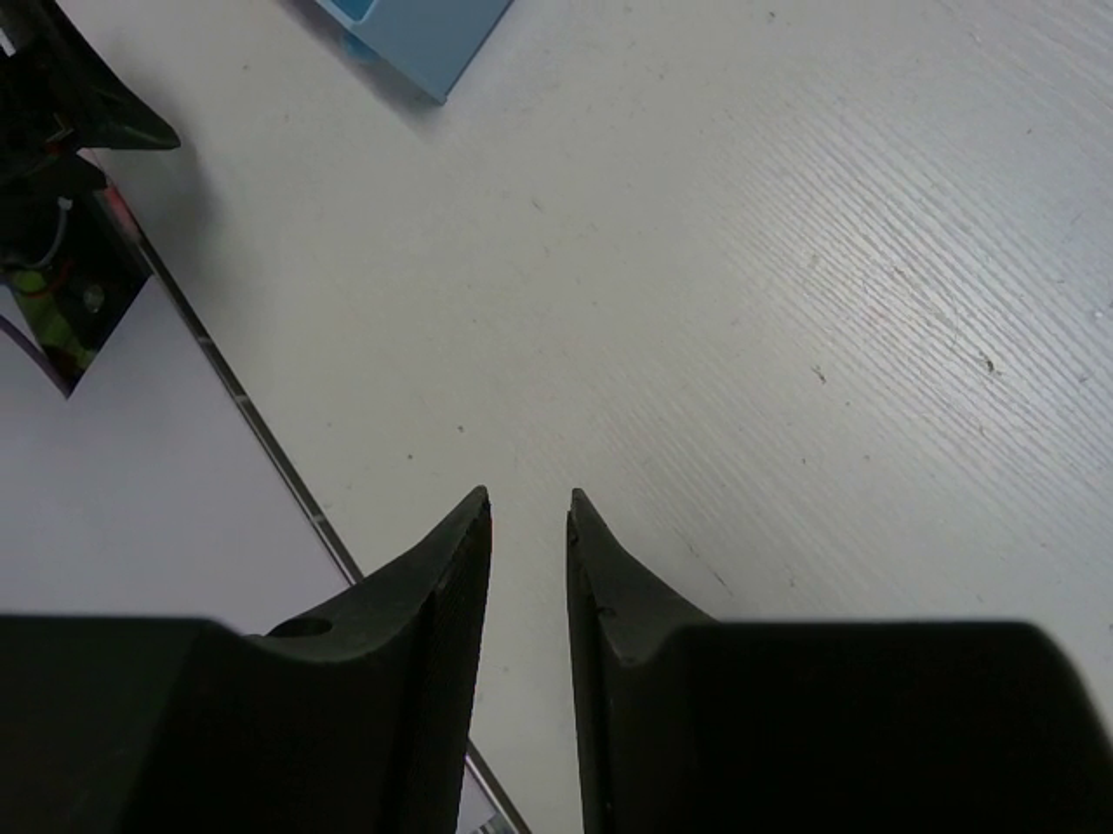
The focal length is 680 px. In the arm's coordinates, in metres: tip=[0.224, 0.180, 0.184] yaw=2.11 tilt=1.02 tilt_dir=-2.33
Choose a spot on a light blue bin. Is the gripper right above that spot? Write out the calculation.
Light blue bin: pixel (426, 39)
Going straight down, the gripper lands at: (697, 491)
Gap right in the picture ≈ -0.122 m
Gap up in the picture ≈ 0.221 m
Picture right, in the arm's axes = (cos(yaw), sin(yaw)) = (cos(2.11), sin(2.11)) = (-0.513, 0.858)
Picture up, in the arm's axes = (-sin(yaw), cos(yaw)) = (-0.858, -0.513)
Move = gap right × picture right + gap up × picture up = -0.122 × (-0.513, 0.858) + 0.221 × (-0.858, -0.513) = (-0.127, -0.218) m
Goal = tip + move = (0.224, 0.180) + (-0.127, -0.218) = (0.097, -0.038) m
Distance to move = √((-0.127)² + (-0.218)²) = 0.252 m
Lined up (within 0.02 m)? 0.252 ≥ 0.02, so no
